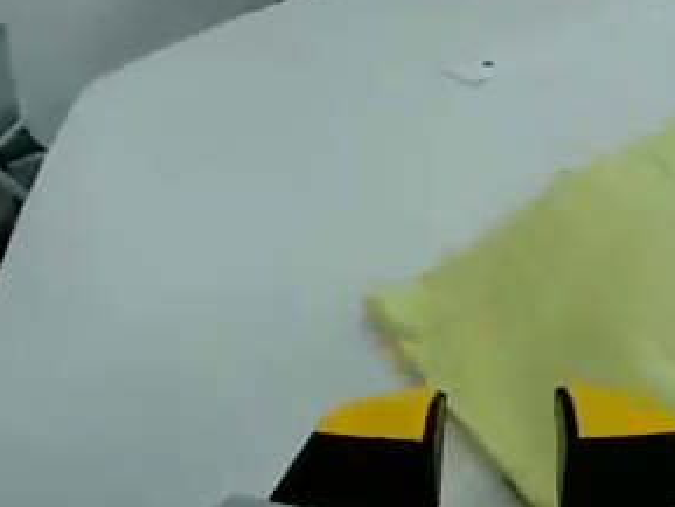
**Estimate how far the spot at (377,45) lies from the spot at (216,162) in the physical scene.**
Roughly 23.3 centimeters.

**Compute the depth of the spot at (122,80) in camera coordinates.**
Roughly 73.9 centimeters.

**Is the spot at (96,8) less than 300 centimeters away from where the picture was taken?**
Yes.

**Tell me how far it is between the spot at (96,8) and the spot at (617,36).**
Roughly 241.3 centimeters.

